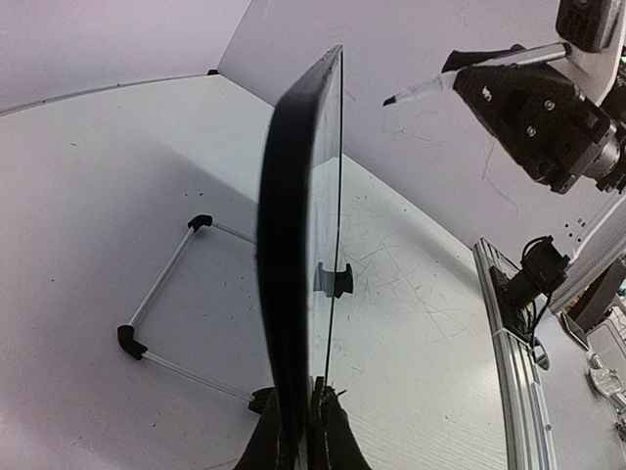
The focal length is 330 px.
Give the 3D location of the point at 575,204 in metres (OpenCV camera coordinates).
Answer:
(0.609, -0.057, 0.576)

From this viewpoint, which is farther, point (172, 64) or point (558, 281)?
point (172, 64)

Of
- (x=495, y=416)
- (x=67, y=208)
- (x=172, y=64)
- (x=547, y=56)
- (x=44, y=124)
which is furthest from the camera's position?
(x=172, y=64)

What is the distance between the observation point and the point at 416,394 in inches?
11.63

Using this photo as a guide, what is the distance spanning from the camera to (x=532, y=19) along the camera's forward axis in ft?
1.504

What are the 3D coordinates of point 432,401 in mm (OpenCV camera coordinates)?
(133, 179, 297)

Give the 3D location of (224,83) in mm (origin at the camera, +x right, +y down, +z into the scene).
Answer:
(-174, -315, 662)

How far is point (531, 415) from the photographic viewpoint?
0.332 metres

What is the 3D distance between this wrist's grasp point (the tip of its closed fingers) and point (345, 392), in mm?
190

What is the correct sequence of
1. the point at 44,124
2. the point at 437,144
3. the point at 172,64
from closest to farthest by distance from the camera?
the point at 44,124 → the point at 172,64 → the point at 437,144

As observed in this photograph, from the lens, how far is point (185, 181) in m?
0.357

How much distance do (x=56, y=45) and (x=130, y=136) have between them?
17.4 centimetres

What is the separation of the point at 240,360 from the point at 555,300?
2.792 feet

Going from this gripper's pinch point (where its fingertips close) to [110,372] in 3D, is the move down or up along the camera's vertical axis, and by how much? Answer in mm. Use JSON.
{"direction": "down", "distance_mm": 39}

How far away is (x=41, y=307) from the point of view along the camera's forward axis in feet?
0.567

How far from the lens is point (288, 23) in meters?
0.625

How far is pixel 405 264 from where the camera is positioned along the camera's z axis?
1.574 feet

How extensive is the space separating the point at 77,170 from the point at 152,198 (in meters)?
0.086

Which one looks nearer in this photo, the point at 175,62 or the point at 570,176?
the point at 570,176

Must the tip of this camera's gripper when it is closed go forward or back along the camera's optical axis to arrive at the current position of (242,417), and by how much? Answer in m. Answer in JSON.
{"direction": "forward", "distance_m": 0.106}

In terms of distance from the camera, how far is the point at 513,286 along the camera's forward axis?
21.27 inches

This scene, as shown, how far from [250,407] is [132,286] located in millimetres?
126

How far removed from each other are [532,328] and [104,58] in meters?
0.859

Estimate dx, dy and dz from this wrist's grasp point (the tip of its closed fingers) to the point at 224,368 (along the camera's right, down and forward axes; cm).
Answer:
(-5.8, 4.9, 12.8)

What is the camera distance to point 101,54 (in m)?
0.385

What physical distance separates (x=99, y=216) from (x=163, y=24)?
1.309ft

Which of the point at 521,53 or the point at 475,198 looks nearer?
the point at 521,53
